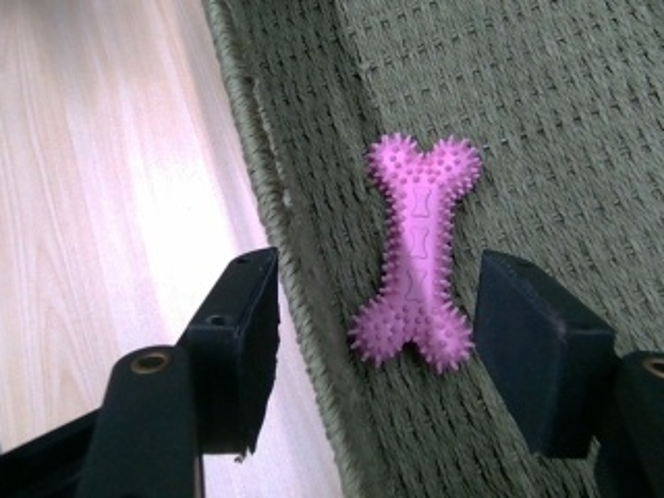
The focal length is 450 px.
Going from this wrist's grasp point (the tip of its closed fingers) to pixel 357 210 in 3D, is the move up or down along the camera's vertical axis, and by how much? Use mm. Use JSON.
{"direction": "up", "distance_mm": 28}

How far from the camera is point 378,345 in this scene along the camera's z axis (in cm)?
20.9

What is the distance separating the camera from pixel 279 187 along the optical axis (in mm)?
142

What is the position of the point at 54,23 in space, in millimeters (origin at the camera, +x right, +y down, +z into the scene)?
(-200, -163, 324)

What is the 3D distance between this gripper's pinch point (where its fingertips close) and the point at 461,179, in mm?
130

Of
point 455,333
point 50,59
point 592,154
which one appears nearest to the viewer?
point 455,333

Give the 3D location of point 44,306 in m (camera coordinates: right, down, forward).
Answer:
(-0.177, 0.035, 0.277)

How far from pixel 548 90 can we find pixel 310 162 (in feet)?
0.46

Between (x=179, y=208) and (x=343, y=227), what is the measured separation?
0.10 meters

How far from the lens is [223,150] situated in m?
0.28

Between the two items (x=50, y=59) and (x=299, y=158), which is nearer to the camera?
(x=299, y=158)

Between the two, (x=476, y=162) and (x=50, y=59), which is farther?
(x=50, y=59)

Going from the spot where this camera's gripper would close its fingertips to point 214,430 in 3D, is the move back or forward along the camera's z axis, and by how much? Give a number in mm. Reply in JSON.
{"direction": "back", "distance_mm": 39}

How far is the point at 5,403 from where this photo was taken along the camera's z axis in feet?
0.88

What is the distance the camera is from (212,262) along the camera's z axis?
0.875 feet

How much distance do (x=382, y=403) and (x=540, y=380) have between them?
0.17 metres

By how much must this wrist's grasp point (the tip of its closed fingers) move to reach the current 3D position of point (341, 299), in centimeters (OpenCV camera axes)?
(-0.4, 2.1, 13.3)

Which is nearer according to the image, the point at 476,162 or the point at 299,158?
the point at 476,162

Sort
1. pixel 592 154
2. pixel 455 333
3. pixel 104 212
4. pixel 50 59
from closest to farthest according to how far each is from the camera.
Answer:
1. pixel 455 333
2. pixel 592 154
3. pixel 104 212
4. pixel 50 59

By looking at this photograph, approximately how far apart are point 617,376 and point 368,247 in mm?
185

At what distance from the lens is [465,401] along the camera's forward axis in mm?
224

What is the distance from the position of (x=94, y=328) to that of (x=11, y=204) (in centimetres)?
10.7

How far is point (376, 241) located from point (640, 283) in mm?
134

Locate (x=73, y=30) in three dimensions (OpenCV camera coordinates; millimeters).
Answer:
(-184, -157, 320)

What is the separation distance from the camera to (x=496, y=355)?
0.299ft

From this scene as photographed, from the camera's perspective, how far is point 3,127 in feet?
1.02

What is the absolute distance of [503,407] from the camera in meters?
0.22
